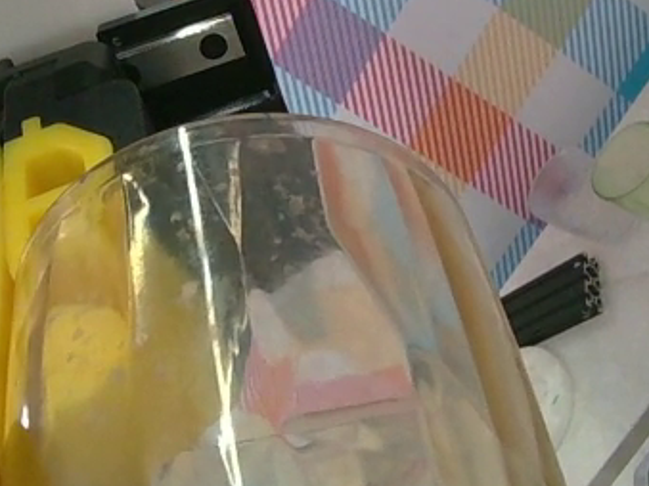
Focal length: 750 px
Input: How far does pixel (8, 383) lie from the point of view of this shot? A rough figure will do.
Output: 10 centimeters
Input: Measure pixel (8, 383) to pixel (314, 341), straight line. A rough figure will do.
Output: 5 centimeters
Input: What distance is pixel (623, 115) from the camera at? A rough figure will do.
Output: 84 centimeters
Input: What distance is pixel (52, 219) from the camera at? A rough figure will do.
Output: 10 centimeters
